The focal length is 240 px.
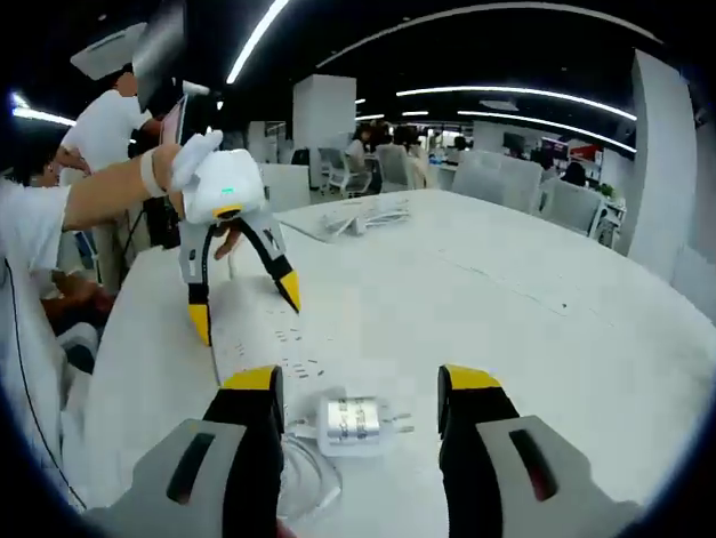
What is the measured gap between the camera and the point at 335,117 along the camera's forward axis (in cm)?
405.9

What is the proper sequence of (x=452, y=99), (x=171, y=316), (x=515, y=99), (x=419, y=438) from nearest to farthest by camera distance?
1. (x=419, y=438)
2. (x=171, y=316)
3. (x=515, y=99)
4. (x=452, y=99)

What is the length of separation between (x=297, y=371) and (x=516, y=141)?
5327 mm

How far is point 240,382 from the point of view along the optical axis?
0.09 meters

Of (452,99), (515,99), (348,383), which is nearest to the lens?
(348,383)

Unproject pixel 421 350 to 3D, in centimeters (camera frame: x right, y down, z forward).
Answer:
(6.4, 8.1, 22.6)

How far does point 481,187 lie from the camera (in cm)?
103.3

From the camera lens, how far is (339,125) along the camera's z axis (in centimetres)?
417.8

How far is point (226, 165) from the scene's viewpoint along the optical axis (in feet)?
0.55

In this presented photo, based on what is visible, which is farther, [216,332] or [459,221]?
[459,221]

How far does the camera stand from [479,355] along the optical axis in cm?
21.2

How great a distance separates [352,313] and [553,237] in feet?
2.10

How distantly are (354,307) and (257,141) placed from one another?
517.0 cm

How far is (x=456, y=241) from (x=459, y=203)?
15.80 inches

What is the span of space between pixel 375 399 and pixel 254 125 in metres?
5.37

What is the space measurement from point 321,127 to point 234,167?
470.0 cm

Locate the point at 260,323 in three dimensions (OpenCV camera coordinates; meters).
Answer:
(-0.103, 0.059, 0.238)

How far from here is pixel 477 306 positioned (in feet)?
0.93

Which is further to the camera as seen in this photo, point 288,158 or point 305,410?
point 288,158

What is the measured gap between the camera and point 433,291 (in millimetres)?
317

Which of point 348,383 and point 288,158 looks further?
point 288,158

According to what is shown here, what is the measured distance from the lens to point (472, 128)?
399.9cm

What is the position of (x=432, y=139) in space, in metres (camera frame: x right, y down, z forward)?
(1.464, -2.556, 4.131)
